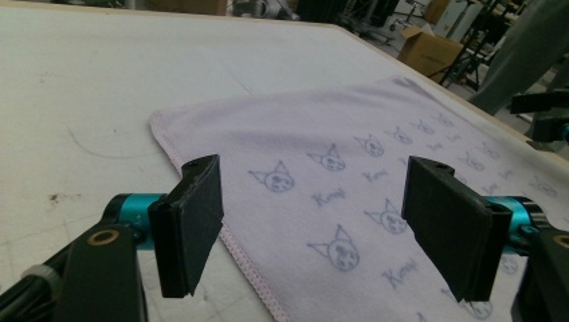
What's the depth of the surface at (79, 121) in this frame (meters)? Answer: 0.184 m
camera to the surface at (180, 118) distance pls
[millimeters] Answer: 215 mm
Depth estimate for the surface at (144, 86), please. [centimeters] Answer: 23.3 cm
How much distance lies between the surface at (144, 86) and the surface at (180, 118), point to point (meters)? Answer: 0.049 m
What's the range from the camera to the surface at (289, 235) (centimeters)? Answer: 16.6 cm
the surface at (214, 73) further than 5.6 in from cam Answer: yes
